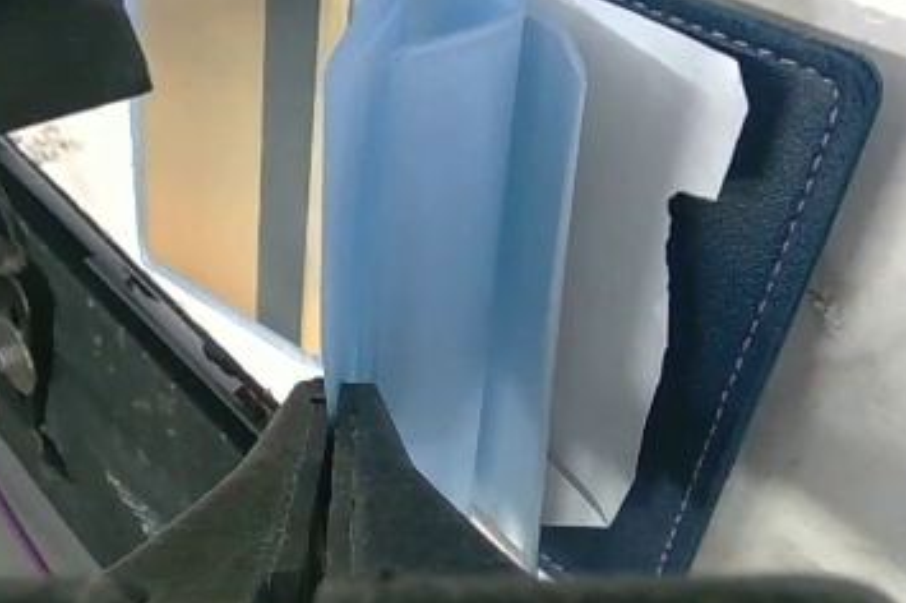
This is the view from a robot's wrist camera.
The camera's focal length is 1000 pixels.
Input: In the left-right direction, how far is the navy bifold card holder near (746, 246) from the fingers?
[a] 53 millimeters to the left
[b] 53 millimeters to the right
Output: [b]
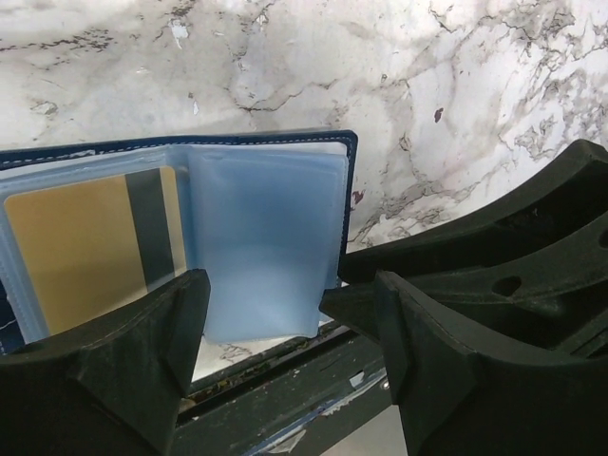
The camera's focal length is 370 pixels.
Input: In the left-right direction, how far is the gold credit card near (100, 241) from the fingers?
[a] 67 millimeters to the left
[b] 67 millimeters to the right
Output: [a]
